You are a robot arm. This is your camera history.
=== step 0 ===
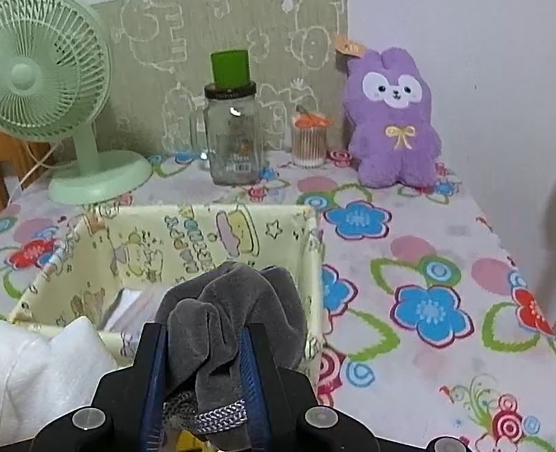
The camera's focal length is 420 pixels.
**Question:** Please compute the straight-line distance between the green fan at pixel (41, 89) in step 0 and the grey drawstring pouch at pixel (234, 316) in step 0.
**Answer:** 0.475 m

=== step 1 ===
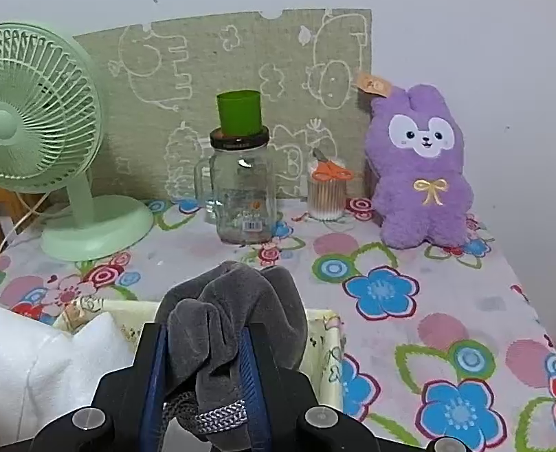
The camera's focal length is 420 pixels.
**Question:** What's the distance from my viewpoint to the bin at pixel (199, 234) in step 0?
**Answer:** 0.357 m

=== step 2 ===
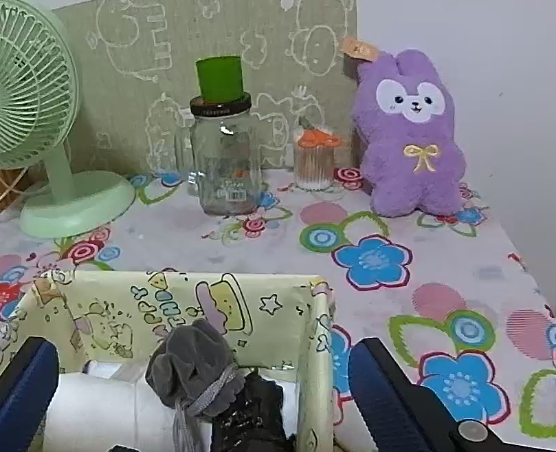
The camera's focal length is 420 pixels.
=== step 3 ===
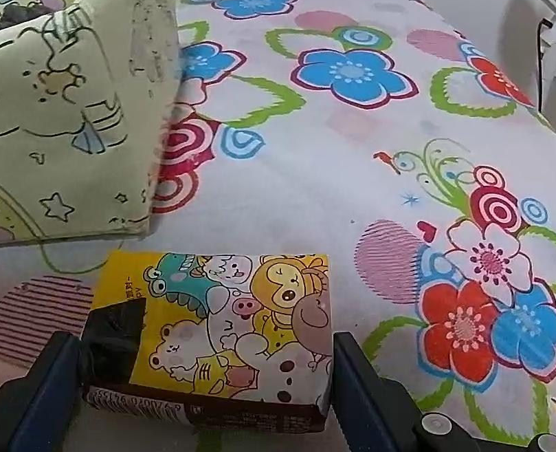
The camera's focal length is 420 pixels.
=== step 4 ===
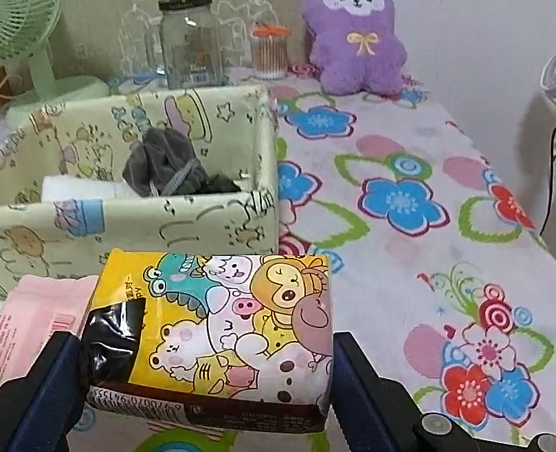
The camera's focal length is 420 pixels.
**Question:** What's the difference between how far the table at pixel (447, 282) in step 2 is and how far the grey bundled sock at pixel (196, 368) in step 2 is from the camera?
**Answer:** 0.162 m

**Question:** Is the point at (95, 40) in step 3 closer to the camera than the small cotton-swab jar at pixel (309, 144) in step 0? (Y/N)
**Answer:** Y

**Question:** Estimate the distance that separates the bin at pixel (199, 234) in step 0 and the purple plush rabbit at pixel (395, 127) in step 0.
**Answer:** 0.350 m

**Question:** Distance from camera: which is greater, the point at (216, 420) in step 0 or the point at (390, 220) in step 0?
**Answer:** The point at (390, 220) in step 0

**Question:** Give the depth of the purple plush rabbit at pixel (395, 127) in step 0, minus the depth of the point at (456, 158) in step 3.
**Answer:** 0.367 m

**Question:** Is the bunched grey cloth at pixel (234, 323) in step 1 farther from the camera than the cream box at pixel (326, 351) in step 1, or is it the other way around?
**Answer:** The cream box

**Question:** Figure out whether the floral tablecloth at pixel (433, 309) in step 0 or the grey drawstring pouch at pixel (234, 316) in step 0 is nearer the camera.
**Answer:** The grey drawstring pouch

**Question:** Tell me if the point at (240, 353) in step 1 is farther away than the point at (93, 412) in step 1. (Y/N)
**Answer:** Y

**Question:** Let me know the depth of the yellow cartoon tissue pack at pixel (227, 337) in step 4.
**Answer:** 0.109 m

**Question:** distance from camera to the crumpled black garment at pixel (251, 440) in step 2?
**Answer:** 0.206 m

